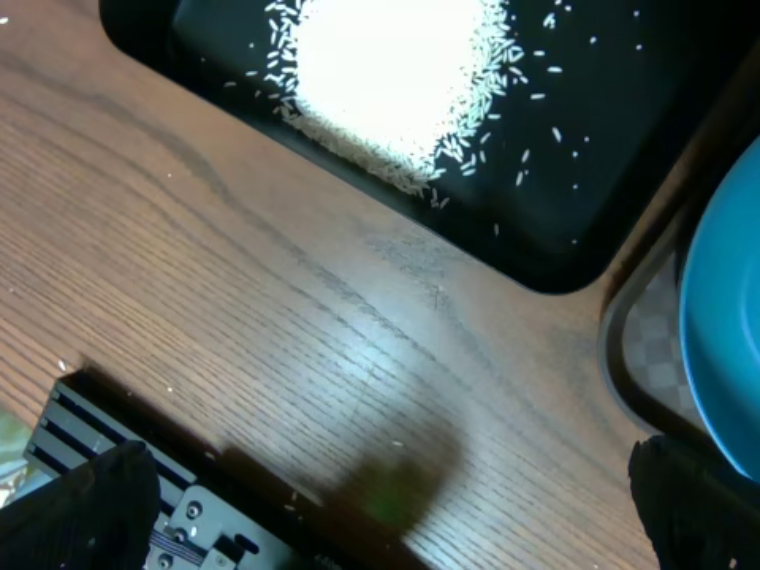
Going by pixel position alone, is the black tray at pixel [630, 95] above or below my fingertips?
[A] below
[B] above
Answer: [B]
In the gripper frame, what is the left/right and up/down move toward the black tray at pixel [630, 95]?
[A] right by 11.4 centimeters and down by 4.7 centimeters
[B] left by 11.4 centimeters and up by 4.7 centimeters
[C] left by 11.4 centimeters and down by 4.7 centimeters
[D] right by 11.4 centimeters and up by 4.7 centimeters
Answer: [D]
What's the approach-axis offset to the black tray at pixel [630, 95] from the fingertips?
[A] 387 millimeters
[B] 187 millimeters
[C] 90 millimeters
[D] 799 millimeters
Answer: [B]
